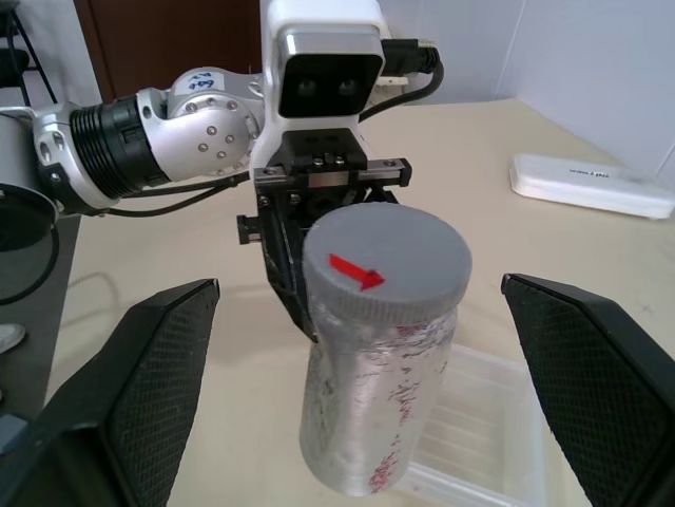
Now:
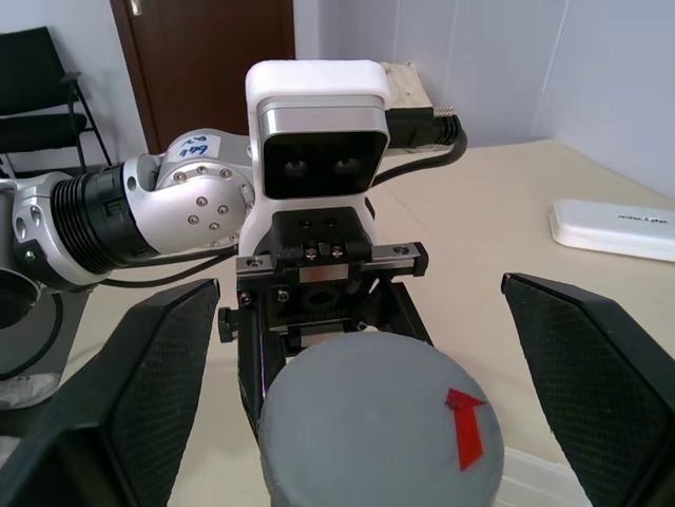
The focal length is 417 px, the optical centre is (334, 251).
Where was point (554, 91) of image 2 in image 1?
[519, 51]
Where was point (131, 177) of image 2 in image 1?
[146, 107]
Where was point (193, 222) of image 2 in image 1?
[203, 150]
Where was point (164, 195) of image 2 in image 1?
[177, 124]
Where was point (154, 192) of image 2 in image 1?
[168, 121]
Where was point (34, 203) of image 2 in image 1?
[55, 129]
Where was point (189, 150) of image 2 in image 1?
[197, 84]
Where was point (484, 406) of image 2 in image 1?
moved
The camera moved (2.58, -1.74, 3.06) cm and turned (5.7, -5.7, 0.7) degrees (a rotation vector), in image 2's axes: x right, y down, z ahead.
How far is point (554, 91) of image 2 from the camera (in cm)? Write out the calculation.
Match in image 1: (519, 51)
Lens distortion: small
Without the rotation = (519, 51) rotated by (-5.7, 5.7, -0.7) degrees = (560, 89)
Shift in x = 560 - 554 = 6 px, too small to triangulate
Depth: about 80.7 cm
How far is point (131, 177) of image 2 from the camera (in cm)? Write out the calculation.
Match in image 1: (146, 107)
Lens distortion: small
Without the rotation = (146, 107) rotated by (-5.7, 5.7, -0.7) degrees = (197, 158)
Shift in x = 197 - 131 = 66 px
Pixels from centre = 197 - 334 = -137 px
Depth = (focal length * move right - pixels from centre * move ahead) / shift = (417 * 2.58 - (-137) * 3.06) / 66 = (1075.86 - (-419.22)) / 66 = 1495.08 / 66 = 22.7 cm
